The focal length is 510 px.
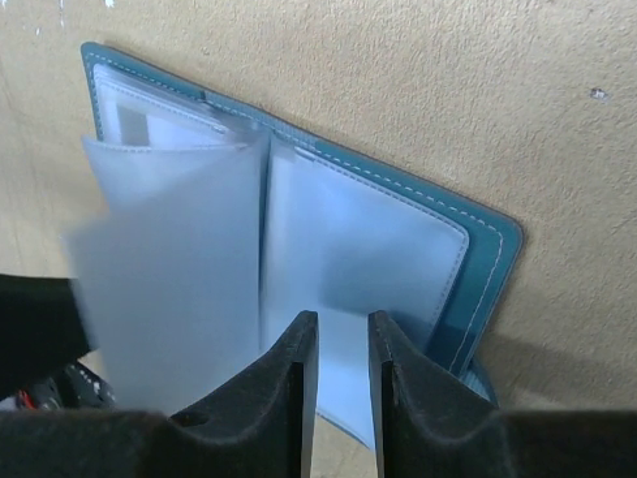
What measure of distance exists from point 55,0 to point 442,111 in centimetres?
15.4

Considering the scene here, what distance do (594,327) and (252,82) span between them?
11.1cm

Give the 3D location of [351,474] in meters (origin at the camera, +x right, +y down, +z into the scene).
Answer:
(0.013, 0.097, 0.204)

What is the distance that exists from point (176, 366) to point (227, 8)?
4.12 inches

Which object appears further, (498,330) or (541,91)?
(498,330)

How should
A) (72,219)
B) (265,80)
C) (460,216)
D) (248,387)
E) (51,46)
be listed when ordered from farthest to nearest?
1. (72,219)
2. (51,46)
3. (265,80)
4. (460,216)
5. (248,387)

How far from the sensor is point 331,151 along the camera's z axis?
0.138m

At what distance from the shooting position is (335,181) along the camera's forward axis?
0.138 meters

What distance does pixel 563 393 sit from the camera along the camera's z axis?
0.414 ft

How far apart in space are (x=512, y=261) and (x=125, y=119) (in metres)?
0.130

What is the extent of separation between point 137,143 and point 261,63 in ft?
0.178

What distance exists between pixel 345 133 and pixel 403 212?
0.026m

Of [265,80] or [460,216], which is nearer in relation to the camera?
[460,216]

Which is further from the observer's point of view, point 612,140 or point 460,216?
point 460,216

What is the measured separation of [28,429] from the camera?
0.034m

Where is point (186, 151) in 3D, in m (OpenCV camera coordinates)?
(-0.036, -0.024, 0.142)

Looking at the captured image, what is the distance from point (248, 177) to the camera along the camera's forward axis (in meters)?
0.150

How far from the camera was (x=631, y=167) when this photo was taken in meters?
0.097

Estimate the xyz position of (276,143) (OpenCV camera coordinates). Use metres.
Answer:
(-0.012, -0.027, 0.147)

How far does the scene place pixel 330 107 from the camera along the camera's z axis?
0.136 m

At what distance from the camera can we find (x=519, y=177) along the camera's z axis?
112 millimetres

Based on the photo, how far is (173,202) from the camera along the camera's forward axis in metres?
0.139

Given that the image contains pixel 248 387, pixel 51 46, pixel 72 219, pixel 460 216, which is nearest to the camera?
pixel 248 387
